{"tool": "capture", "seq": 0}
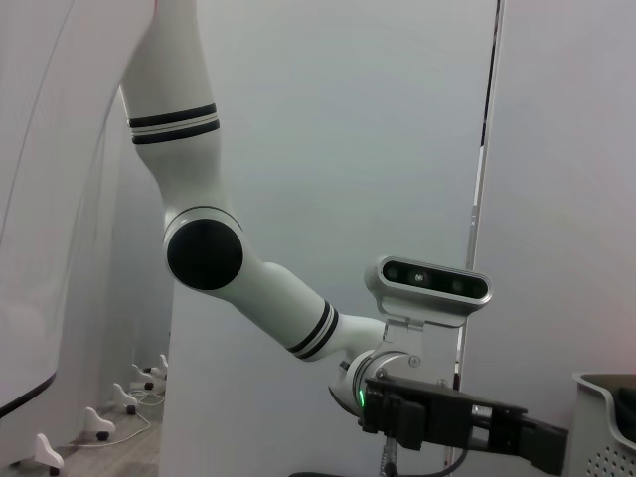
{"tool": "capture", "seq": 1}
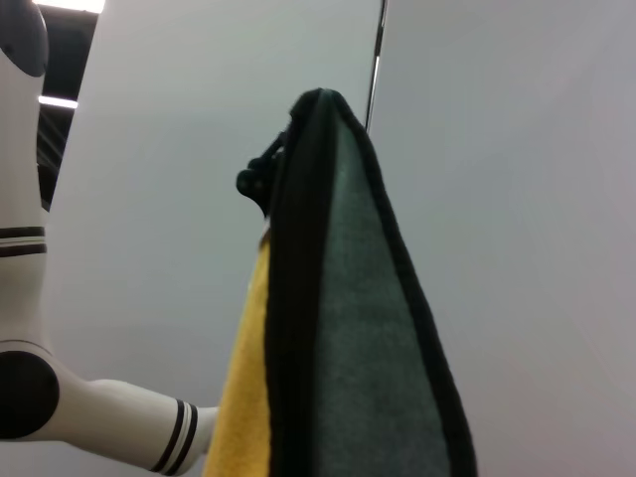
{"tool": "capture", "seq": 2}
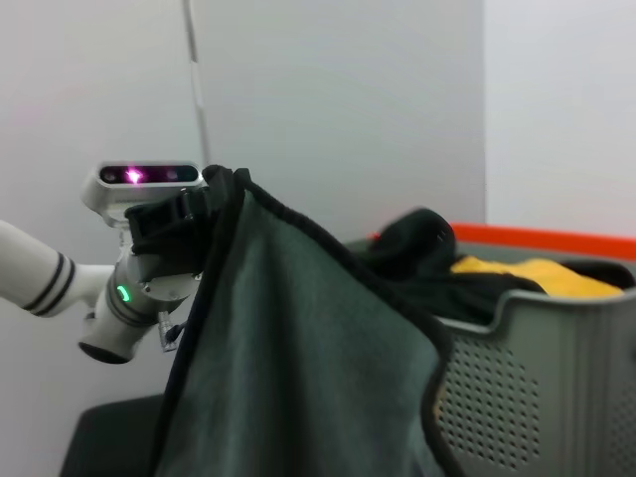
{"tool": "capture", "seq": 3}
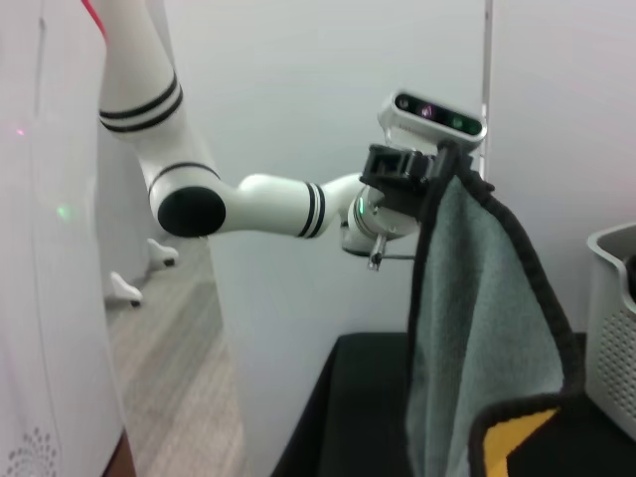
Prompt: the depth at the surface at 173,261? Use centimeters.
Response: Approx. 278.4 centimeters

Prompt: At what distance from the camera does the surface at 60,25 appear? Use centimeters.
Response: Approx. 29.5 centimeters

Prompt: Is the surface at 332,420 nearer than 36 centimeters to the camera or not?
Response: No

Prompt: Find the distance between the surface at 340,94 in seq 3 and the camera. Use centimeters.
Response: Approx. 73.3 centimeters

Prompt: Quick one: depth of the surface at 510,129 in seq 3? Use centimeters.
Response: Approx. 72.7 centimeters

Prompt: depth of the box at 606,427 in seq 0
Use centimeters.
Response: Approx. 56.1 centimeters

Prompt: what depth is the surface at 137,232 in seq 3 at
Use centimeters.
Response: Approx. 273.6 centimeters

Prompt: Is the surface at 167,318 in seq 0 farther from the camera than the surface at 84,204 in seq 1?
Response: Yes

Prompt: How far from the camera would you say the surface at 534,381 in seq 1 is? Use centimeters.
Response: Approx. 74.3 centimeters

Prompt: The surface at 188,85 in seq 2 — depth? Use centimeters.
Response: Approx. 74.2 centimeters

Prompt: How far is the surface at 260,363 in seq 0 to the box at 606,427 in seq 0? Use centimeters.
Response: Approx. 40.1 centimeters

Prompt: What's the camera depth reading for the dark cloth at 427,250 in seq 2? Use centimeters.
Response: Approx. 63.0 centimeters

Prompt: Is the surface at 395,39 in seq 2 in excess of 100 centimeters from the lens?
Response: No

